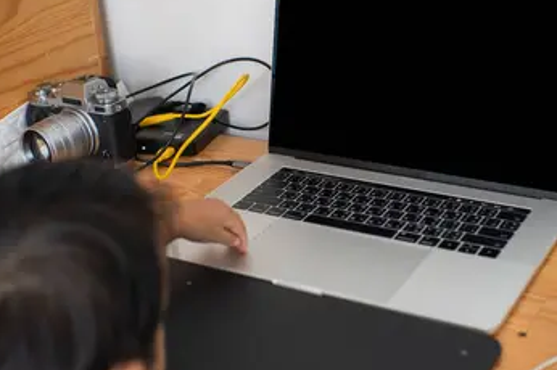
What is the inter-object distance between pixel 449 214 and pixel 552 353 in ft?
0.77

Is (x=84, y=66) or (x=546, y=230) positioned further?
(x=84, y=66)

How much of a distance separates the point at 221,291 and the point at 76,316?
31cm

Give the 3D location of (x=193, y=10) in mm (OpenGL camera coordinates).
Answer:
(-112, 232, -1252)

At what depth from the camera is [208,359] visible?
78 centimetres

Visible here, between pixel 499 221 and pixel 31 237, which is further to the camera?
pixel 499 221

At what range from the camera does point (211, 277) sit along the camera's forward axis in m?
0.90

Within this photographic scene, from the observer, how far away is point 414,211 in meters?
0.99

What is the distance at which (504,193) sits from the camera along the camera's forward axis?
1004 millimetres

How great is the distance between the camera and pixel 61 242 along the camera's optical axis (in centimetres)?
58

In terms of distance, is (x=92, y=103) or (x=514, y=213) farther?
(x=92, y=103)

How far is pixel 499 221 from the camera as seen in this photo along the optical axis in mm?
953

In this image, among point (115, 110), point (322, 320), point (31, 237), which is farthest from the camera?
point (115, 110)

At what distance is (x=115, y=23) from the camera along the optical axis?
4.37ft

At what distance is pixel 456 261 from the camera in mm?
893

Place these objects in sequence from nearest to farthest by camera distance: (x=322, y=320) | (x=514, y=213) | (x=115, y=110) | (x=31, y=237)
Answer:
(x=31, y=237)
(x=322, y=320)
(x=514, y=213)
(x=115, y=110)

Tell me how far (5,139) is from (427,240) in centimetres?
55

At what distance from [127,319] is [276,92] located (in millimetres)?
561

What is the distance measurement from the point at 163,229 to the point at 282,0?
1.58 ft

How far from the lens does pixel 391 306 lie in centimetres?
83

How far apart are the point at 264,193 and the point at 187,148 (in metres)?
0.19

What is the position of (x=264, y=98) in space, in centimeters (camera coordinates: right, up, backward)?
(-2, 11, -125)

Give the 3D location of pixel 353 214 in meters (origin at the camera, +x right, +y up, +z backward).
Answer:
(0.08, -0.03, -0.99)
